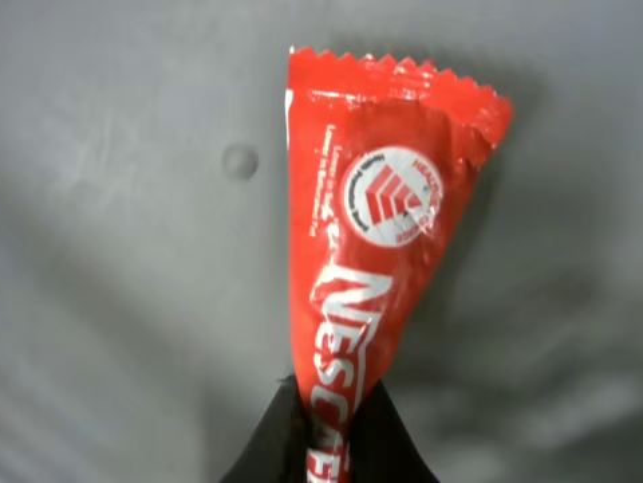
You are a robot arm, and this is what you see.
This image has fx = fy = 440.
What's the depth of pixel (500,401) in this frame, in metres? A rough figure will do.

The depth is 0.12 m.

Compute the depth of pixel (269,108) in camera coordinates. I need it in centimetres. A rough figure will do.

I'd estimate 10 cm.

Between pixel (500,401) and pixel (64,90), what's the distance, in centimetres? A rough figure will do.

Approximately 14 cm.

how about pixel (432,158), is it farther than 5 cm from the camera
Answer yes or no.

yes

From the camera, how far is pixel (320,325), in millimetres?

About 78 mm.

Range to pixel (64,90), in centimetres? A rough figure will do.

Estimated at 11 cm.

